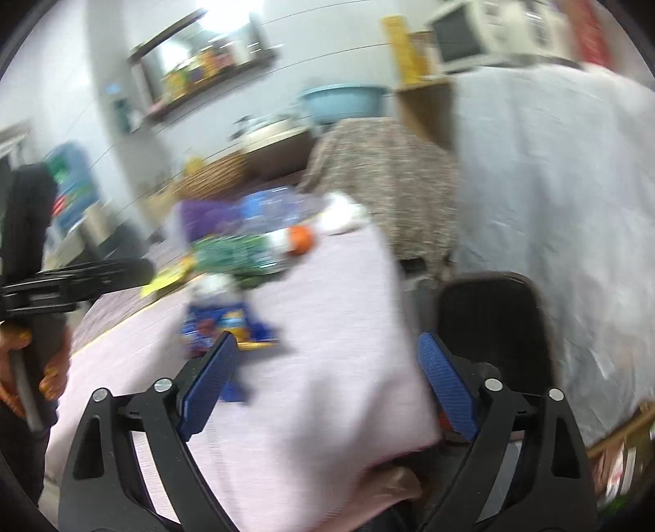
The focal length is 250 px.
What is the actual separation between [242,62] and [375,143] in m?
0.79

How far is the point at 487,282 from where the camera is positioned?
0.40 metres

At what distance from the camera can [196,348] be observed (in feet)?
0.61

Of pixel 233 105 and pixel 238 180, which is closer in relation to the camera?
pixel 238 180

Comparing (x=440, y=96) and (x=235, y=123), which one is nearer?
(x=440, y=96)

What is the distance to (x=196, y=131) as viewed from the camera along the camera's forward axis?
1.09 m

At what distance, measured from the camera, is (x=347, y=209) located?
1.161ft

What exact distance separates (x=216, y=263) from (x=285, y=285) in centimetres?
9.3

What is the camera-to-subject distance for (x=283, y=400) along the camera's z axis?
0.553 ft

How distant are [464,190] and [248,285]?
0.65 metres

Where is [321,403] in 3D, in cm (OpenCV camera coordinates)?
(-0.5, 9.8, 15.9)

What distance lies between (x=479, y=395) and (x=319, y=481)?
0.12 metres

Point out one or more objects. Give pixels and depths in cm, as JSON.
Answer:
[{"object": "orange cap", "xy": [303, 240], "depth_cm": 32.7}, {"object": "cloth", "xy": [319, 409], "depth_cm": 15.6}, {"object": "blue wrapper", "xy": [221, 323], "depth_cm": 19.2}, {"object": "green carton", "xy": [229, 254], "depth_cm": 28.5}]

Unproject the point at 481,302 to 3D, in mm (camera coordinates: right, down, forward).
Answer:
(298, 74, 423)

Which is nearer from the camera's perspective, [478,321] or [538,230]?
[538,230]

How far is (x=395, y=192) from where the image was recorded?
2.723 ft

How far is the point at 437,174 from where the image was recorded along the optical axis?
82.8 cm

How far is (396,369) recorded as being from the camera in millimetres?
175
